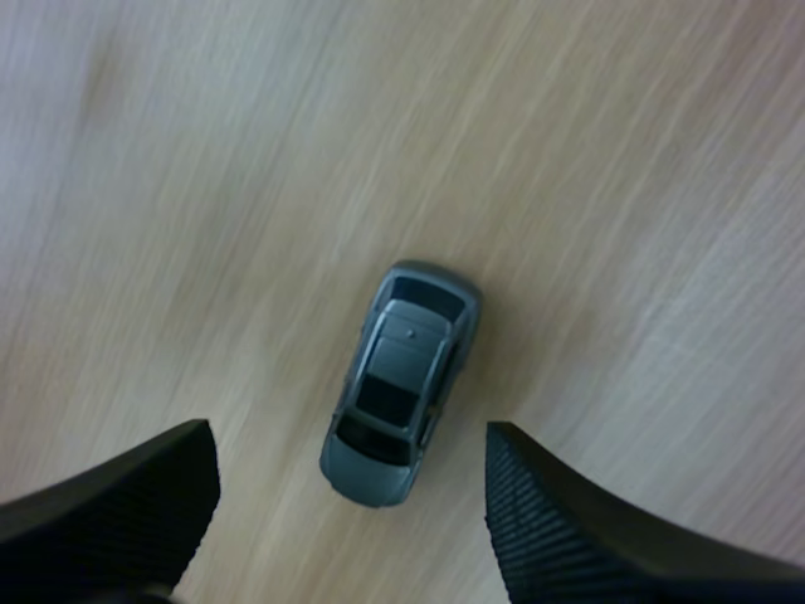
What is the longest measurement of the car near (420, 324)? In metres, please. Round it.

0.07 m

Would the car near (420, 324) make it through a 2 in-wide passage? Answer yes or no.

yes

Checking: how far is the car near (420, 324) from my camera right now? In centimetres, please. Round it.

11 cm

